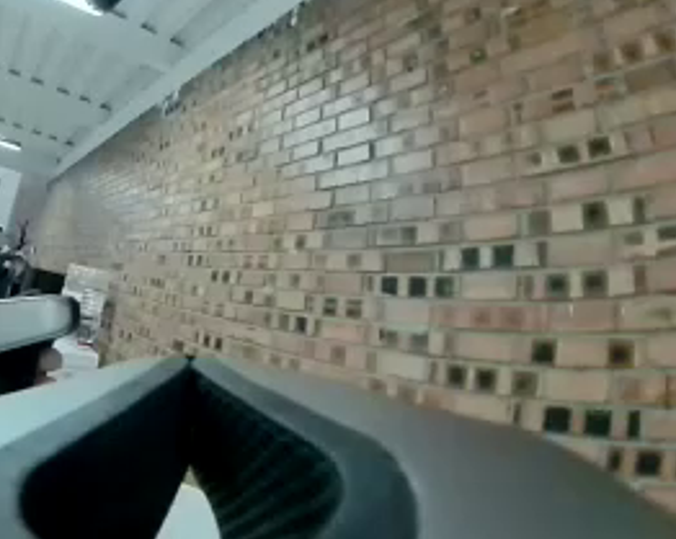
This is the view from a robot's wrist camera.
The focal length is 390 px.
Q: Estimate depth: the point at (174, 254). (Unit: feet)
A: 5.3 feet
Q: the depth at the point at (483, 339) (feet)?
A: 2.7 feet
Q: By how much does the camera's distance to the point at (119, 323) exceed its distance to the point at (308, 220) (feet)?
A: 2.3 feet
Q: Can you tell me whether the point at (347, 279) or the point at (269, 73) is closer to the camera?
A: The point at (347, 279)
